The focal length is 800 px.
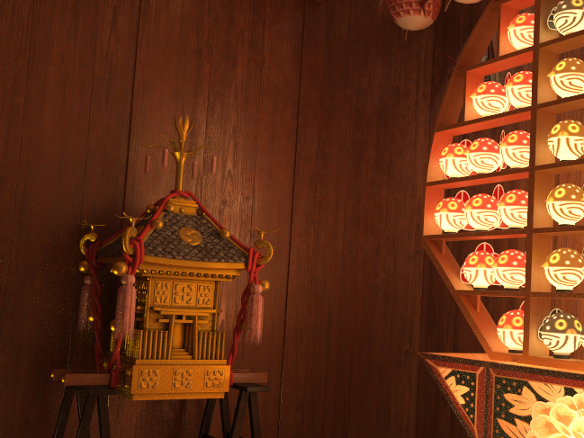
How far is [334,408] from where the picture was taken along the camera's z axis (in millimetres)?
3900

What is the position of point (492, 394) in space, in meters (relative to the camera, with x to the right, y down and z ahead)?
(0.67, 0.59, 2.61)

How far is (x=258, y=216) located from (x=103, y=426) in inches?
49.4

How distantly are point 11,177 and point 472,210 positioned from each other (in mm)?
1809

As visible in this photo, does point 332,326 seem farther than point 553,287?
Yes

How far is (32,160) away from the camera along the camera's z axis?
130 inches

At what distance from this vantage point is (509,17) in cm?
298

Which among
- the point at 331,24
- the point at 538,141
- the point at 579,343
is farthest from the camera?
the point at 331,24

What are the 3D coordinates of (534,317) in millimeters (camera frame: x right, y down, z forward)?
(833, 342, 2674)

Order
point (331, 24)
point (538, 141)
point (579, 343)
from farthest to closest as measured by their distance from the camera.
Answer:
point (331, 24), point (538, 141), point (579, 343)

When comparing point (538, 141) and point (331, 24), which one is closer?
point (538, 141)

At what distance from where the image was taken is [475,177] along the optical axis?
299 centimetres

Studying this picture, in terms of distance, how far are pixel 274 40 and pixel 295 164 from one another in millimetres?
599

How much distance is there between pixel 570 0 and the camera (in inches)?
105

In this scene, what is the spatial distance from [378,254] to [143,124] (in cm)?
135

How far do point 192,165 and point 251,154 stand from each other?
30 centimetres

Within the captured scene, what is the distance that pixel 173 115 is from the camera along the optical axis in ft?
11.8

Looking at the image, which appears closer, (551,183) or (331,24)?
(551,183)

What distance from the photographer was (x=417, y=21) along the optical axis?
10.1ft

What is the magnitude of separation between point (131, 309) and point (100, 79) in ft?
3.64

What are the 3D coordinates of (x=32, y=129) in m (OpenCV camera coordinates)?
(-1.03, -0.36, 3.30)

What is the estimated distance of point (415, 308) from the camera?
164 inches

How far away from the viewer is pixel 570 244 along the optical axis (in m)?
3.33
